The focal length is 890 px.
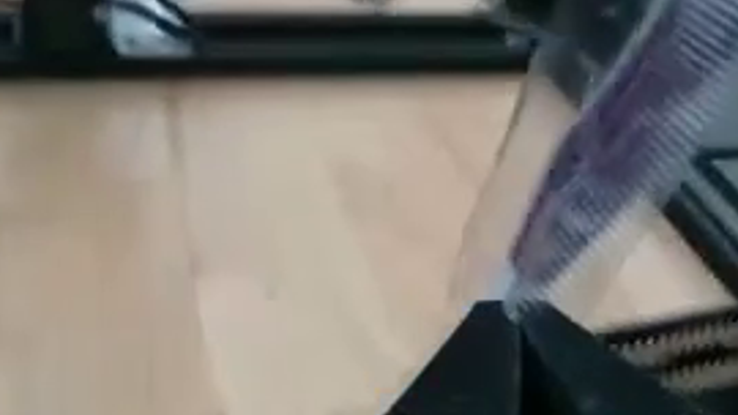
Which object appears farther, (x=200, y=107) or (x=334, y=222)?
(x=200, y=107)

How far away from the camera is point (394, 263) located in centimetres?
49.1

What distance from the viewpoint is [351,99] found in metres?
0.63

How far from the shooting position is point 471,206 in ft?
1.79

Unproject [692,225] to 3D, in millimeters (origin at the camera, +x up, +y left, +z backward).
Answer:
(-11, -202, -540)

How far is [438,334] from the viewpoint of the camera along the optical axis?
45.2 cm

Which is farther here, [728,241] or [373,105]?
[373,105]

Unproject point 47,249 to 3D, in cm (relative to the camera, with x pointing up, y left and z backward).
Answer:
(-2.2, 16.5, -46.7)

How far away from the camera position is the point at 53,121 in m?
0.56

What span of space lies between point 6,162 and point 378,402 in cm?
26.5

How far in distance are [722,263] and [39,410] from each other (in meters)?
0.38

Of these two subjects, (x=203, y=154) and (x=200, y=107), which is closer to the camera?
(x=203, y=154)

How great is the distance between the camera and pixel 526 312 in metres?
0.10

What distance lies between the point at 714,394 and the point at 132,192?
33.2cm

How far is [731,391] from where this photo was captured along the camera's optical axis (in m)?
0.43

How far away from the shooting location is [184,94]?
60.8 cm

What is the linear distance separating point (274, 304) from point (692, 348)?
0.21 metres
